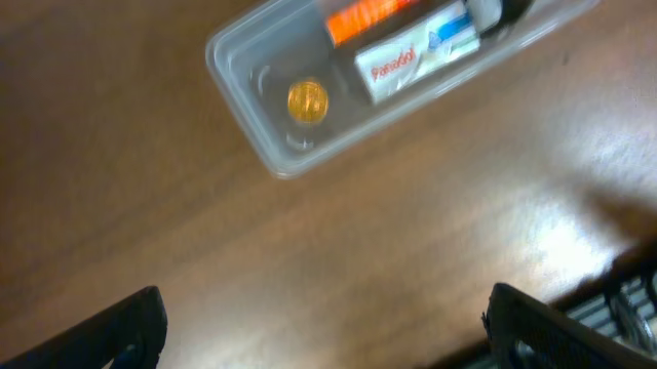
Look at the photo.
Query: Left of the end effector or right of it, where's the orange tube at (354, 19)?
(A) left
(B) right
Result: (B) right
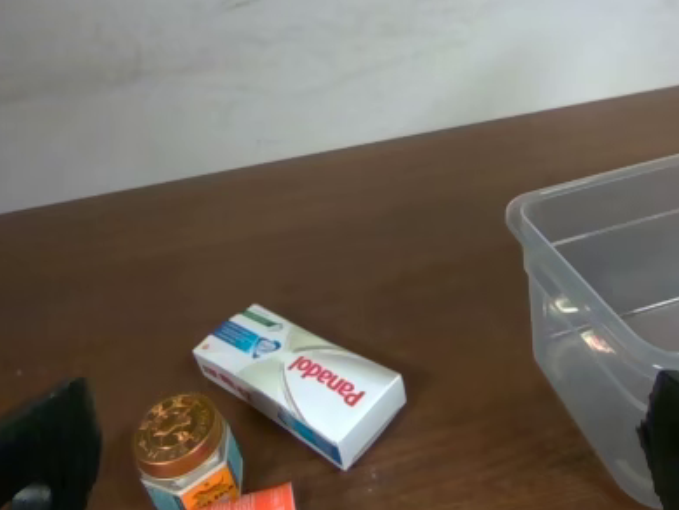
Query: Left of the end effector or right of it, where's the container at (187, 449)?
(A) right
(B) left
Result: (B) left
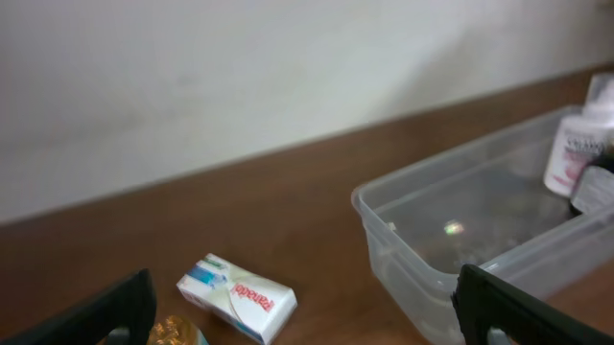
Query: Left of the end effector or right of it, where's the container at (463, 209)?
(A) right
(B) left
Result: (A) right
